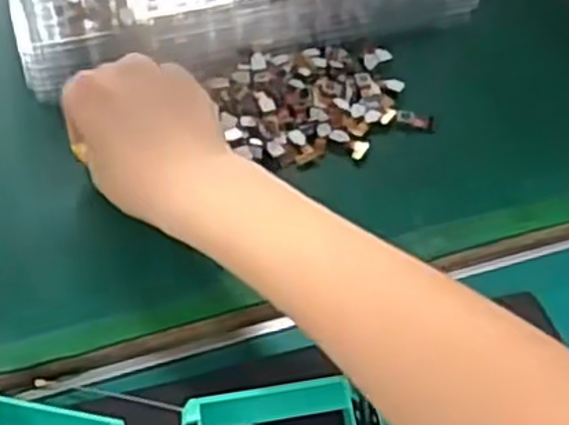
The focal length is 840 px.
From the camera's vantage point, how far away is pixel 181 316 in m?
0.401

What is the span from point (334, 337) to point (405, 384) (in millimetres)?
31

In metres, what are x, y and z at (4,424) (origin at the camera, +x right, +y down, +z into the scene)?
(-0.122, 0.093, 0.357)

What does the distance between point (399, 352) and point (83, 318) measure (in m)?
0.175

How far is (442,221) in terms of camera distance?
1.480ft

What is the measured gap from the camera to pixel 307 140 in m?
0.479

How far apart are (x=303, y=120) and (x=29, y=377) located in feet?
0.690

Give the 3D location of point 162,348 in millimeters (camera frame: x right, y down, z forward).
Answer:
(-58, 65, 395)

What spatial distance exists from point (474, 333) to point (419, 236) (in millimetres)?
161

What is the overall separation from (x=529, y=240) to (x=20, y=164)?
284mm

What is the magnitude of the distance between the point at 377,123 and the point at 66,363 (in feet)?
0.733

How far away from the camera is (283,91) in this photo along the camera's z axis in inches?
19.19

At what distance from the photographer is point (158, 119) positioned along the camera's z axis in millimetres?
376

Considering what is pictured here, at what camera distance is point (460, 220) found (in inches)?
17.77

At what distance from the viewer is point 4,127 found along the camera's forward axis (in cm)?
49.2

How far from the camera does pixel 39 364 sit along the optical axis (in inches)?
15.13

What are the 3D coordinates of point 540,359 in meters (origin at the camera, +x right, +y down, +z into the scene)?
(0.082, 0.047, 0.276)

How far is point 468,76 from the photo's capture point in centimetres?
53.8
